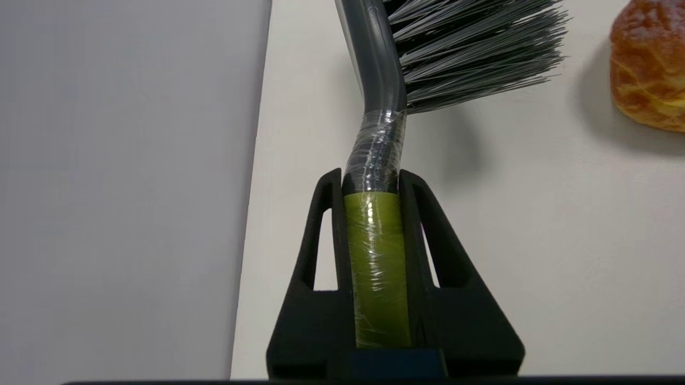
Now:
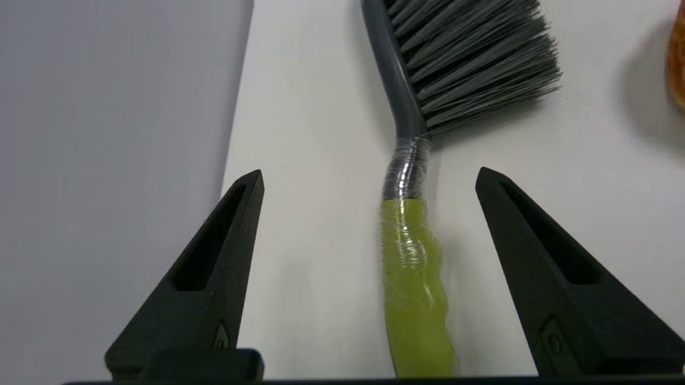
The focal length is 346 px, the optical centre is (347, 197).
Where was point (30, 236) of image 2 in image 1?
[94, 241]
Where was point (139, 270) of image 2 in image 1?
[179, 268]
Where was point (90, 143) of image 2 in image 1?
[136, 161]
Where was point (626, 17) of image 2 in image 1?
[589, 32]
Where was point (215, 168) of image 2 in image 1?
[239, 176]
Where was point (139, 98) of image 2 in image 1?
[172, 119]
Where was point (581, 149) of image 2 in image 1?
[555, 147]
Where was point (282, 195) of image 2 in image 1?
[299, 198]
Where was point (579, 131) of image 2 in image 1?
[553, 131]
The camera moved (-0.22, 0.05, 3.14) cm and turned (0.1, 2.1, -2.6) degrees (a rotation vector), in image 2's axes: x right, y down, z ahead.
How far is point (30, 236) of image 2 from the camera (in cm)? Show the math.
Same point in image 1: (94, 241)
Lens distortion: small
Without the rotation = (94, 241) rotated by (-0.1, -2.1, 2.6) degrees = (72, 231)
Parallax in x = 72 - 30 = 42 px
Pixels from centre = 72 - 347 = -275 px
Depth = (focal length * move right - pixels from centre * move ahead) / parallax = (346 * (-0.22) - (-275) * 3.14) / 42 = (-76.12 - (-863.5)) / 42 = 787.38 / 42 = 18.7 cm
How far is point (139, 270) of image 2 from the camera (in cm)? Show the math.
Same point in image 1: (179, 268)
Lens distortion: small
Without the rotation = (179, 268) rotated by (-0.1, -2.1, 2.6) degrees = (160, 262)
Parallax in x = 160 - 139 = 21 px
Pixels from centre = 160 - 347 = -187 px
Depth = (focal length * move right - pixels from centre * move ahead) / parallax = (346 * (-0.22) - (-187) * 3.14) / 21 = (-76.12 - (-587.18)) / 21 = 511.06 / 21 = 24.3 cm
